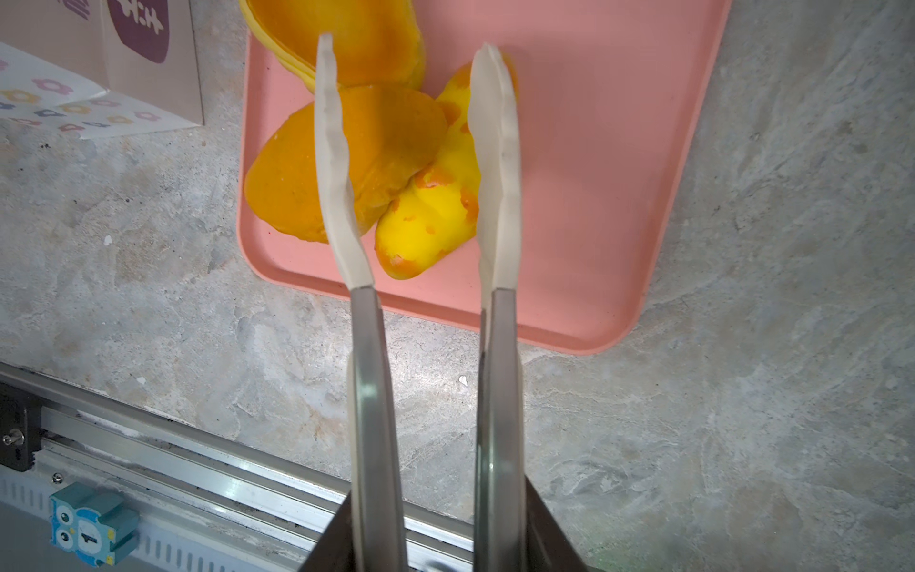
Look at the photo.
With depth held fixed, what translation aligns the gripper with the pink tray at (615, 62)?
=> 0.101 meters to the right and 0.122 meters up to line up with the pink tray.
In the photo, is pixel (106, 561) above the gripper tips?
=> No.
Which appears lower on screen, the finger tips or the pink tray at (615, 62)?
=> In the picture, the finger tips appear lower than the pink tray at (615, 62).
